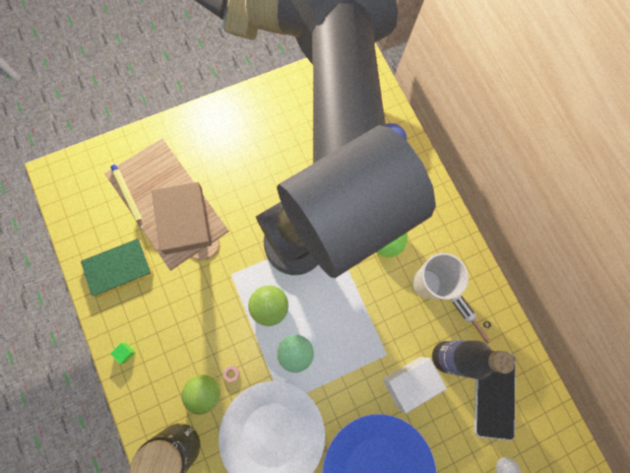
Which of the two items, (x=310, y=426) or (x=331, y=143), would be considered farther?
(x=310, y=426)

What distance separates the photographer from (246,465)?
77.8 centimetres

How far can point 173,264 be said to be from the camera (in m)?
0.59

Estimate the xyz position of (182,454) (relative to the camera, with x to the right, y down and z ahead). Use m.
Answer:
(-0.197, 0.325, 0.667)

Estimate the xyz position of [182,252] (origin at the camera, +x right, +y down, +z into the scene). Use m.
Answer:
(-0.176, 0.022, 0.594)

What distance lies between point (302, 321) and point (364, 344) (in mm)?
125

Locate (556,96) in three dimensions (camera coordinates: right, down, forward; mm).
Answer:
(407, -236, 755)

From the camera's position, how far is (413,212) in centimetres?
35.8

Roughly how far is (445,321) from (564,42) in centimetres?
51.3

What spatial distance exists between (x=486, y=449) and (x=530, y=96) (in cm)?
64.7

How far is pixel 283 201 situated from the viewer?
386mm

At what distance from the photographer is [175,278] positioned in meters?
0.85

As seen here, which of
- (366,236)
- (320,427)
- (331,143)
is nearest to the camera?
(366,236)

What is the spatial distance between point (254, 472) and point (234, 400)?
0.12m

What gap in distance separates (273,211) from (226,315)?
0.26 meters

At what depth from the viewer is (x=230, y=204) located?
0.89 metres

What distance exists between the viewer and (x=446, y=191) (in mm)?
927

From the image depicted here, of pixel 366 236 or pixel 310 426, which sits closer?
pixel 366 236

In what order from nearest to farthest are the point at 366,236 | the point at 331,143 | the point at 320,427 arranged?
the point at 366,236, the point at 331,143, the point at 320,427

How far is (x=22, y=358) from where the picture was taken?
5.197 ft

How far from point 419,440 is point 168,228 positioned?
571 mm

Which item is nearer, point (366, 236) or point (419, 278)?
point (366, 236)

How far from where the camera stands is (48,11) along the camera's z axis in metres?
1.91
